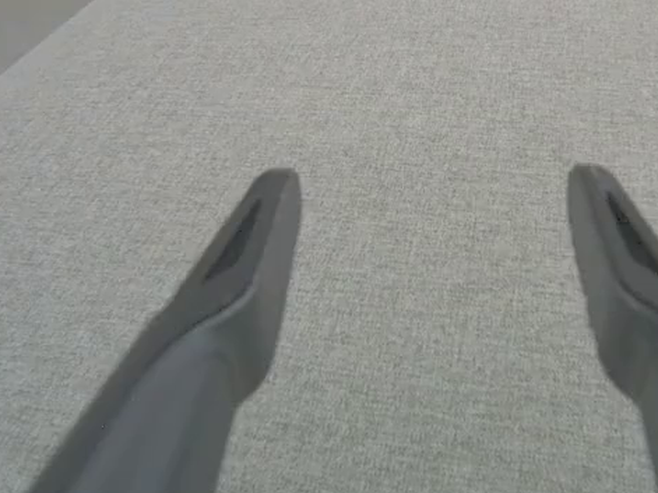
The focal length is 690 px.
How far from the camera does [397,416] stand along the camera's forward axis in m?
0.201

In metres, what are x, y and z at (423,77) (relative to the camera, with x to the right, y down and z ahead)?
(0.042, -0.075, 0.293)

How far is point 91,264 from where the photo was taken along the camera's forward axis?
0.251 metres

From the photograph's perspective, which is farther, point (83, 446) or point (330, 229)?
point (330, 229)

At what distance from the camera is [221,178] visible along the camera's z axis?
0.269 m

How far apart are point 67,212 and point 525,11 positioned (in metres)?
0.227

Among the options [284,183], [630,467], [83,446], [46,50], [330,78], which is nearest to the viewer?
[83,446]

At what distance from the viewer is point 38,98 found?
33.3 cm

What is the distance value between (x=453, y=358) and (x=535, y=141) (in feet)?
0.323

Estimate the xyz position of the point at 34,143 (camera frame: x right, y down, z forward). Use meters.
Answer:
(-0.127, -0.046, 0.305)

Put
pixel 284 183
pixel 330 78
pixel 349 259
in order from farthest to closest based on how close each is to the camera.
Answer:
pixel 330 78 → pixel 349 259 → pixel 284 183

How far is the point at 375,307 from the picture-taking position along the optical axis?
222 millimetres

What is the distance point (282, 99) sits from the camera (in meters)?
0.296

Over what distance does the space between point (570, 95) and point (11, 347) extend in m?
0.225

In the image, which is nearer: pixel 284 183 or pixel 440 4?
pixel 284 183

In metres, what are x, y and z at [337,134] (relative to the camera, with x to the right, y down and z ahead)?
(0.003, -0.046, 0.275)

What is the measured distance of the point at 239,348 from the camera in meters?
0.086

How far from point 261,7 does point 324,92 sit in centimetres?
9.3

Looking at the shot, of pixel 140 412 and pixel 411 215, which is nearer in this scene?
pixel 140 412

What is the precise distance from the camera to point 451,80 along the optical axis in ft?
0.948

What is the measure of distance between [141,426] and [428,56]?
26.2 cm

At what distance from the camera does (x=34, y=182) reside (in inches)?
11.24

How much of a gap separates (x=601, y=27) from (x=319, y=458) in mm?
234
